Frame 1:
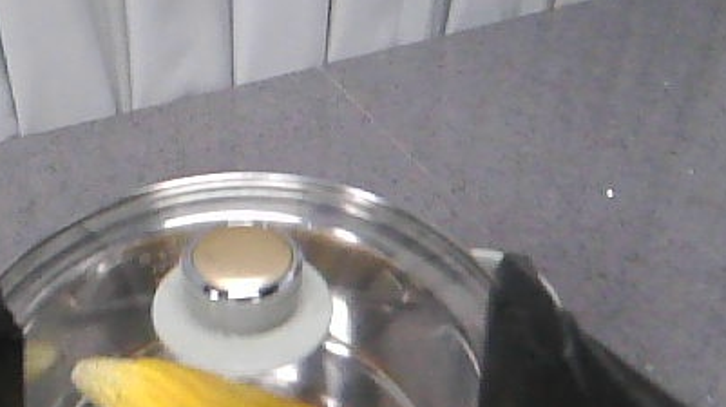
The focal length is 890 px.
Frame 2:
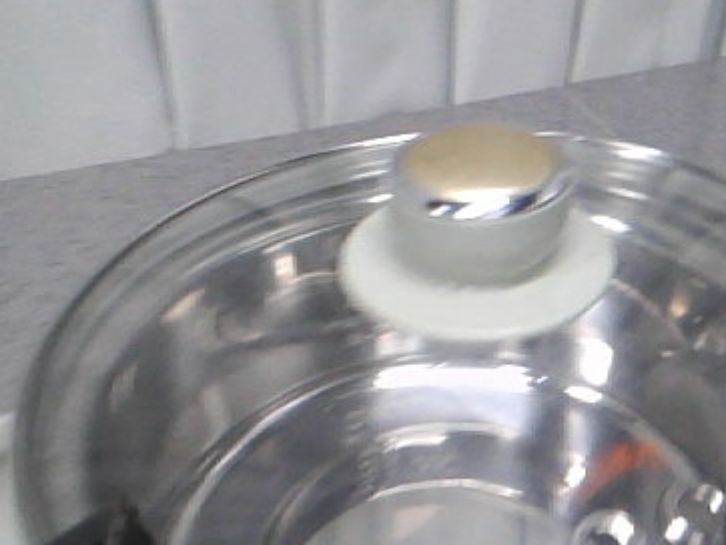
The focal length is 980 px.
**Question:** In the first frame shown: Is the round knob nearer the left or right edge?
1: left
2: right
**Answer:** 1

